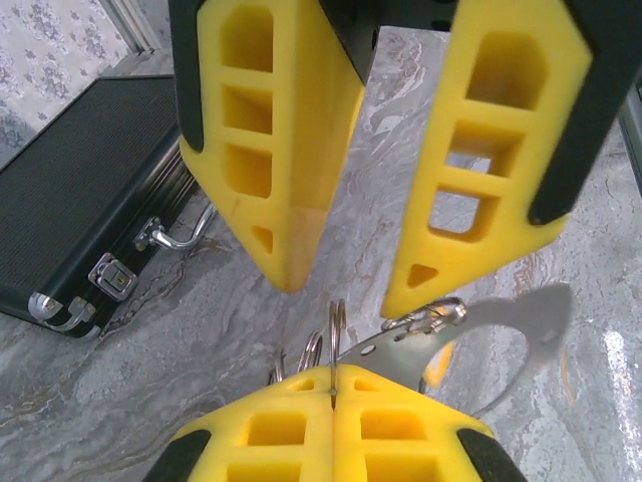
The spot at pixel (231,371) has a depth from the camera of 285 millimeters.
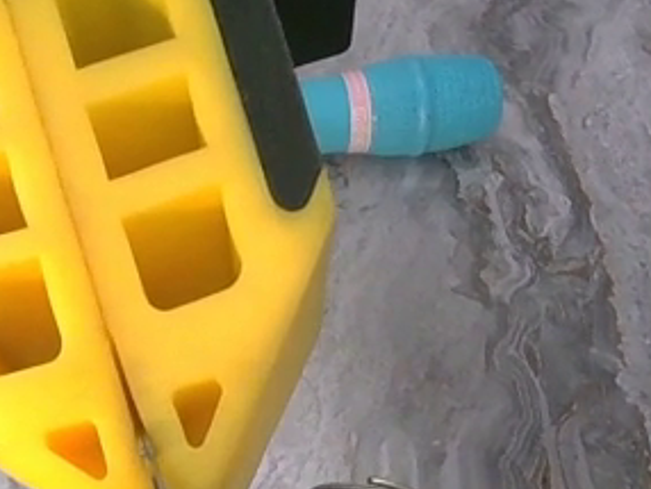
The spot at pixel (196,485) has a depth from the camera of 84 millimeters.
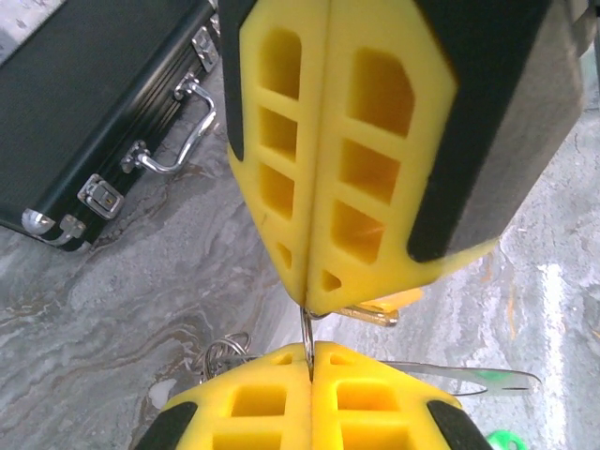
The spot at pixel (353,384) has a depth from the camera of 71 millimeters.
